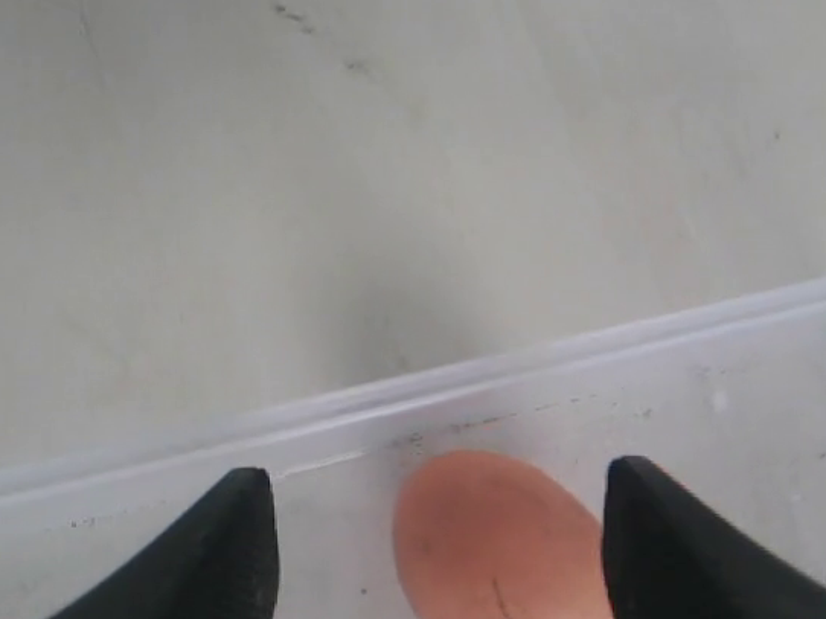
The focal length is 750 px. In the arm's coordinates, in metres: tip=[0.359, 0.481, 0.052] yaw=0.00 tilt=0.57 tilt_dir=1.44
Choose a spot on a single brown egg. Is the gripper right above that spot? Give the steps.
Single brown egg: pixel (505, 574)
Where the gripper would land: (416, 507)
Offset right in the picture ≈ 0.016 m
Offset up in the picture ≈ -0.012 m
Picture right, in the arm's axes = (cos(yaw), sin(yaw)) = (cos(0.00), sin(0.00)) = (1.000, 0.000)
Picture up, in the arm's axes = (-sin(yaw), cos(yaw)) = (0.000, 1.000)
Move = offset right · picture right + offset up · picture up = 0.016 · (1.000, 0.000) + (-0.012) · (0.000, 1.000) = (0.016, -0.012) m
New position = tip + move = (0.359, 0.481) + (0.016, -0.012) = (0.375, 0.469) m
Length of the move = √(0.016² + (-0.012)²) = 0.02000 m
Lined up (within 0.02 m)? 0.02000 ≥ 0.02, so no
